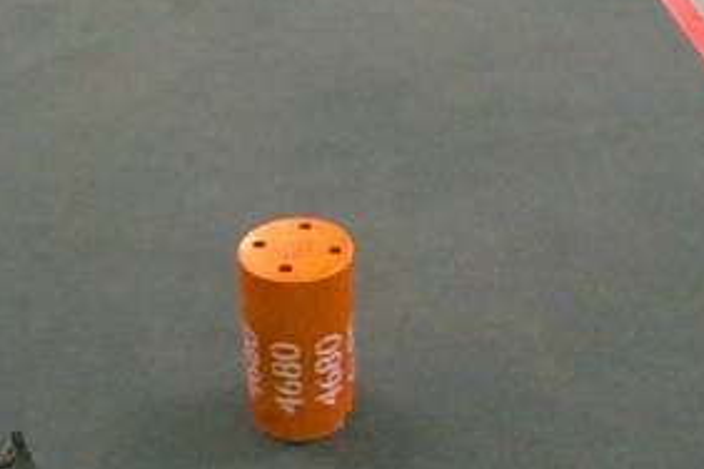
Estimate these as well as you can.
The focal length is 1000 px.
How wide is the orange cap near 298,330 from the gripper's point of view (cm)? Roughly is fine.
4 cm or so.
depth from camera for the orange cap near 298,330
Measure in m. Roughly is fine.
About 0.37 m from the camera.
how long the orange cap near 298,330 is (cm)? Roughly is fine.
9 cm or so.
